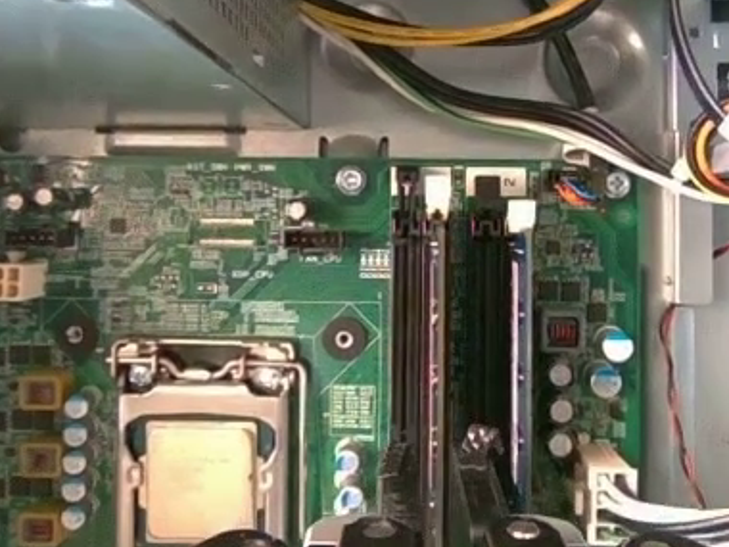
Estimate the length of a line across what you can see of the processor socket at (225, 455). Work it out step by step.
Real size ≈ 4.9 cm
Edges: (120, 458), (304, 453)
Apparent size = sqrt((304 - 120)^2 + (458 - 453)^2) = 184 px
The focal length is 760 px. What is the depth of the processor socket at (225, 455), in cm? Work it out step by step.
Distance = focal length * real size / apparent size = 760 * 4.9 / 184 = 20.2 cm
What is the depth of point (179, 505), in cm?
20.2
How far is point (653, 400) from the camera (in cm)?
21.1
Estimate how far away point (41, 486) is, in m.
0.207
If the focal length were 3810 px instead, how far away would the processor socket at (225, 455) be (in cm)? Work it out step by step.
Distance = focal length * real size / apparent size = 3810 * 4.9 / 184 = 101.5 cm
